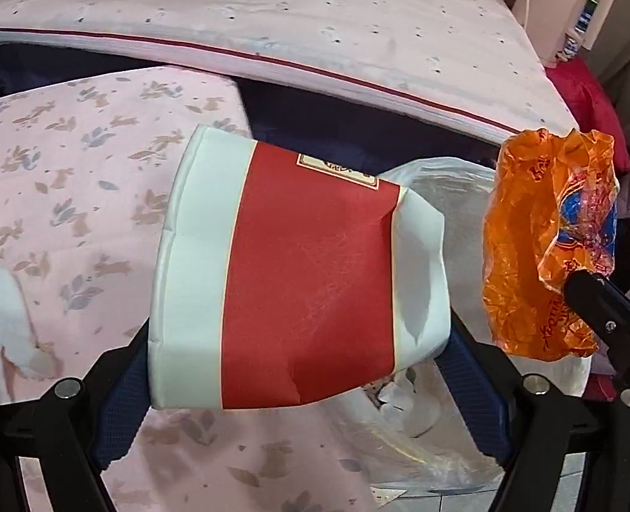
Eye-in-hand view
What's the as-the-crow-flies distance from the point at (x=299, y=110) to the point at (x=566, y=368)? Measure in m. About 0.515 m apart.
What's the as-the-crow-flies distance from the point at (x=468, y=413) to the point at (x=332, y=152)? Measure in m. About 0.610 m apart.
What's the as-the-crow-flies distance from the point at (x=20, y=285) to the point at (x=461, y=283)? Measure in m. About 0.428 m apart.
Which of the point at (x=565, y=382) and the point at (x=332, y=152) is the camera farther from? The more distant is the point at (x=332, y=152).
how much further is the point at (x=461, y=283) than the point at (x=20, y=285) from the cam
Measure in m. Looks like 0.195 m.
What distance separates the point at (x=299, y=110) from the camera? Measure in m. The camera is 0.567 m from the point at (x=299, y=110).
